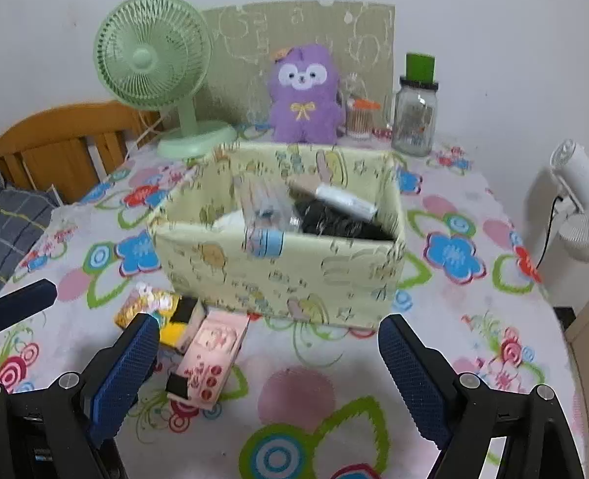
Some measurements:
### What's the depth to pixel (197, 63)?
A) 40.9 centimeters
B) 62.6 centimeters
A

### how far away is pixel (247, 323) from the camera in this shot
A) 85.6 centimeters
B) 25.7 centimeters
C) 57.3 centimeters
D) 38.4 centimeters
B

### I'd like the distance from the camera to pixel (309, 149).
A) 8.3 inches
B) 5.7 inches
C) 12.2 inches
C

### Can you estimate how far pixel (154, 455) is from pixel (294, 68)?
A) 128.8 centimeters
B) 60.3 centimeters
B

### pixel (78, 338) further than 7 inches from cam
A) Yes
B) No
A

